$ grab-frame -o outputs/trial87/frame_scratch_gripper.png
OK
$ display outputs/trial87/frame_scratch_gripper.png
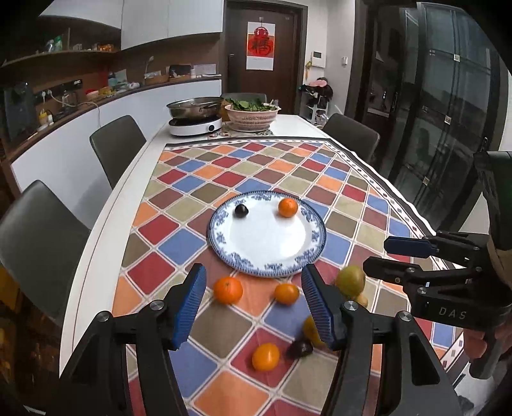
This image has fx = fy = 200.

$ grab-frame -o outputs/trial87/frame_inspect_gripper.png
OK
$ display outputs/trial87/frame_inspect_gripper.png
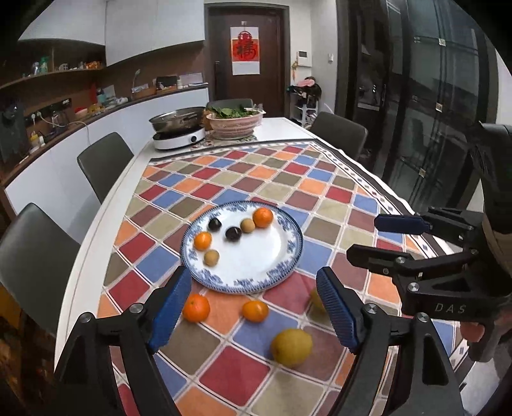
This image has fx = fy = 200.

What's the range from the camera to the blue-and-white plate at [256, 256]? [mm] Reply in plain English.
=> The range from the camera to the blue-and-white plate at [256, 256] is 328 mm.
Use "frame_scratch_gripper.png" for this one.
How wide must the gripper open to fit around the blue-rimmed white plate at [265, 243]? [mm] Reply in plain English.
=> To fit around the blue-rimmed white plate at [265, 243], the fingers should spread 215 mm.
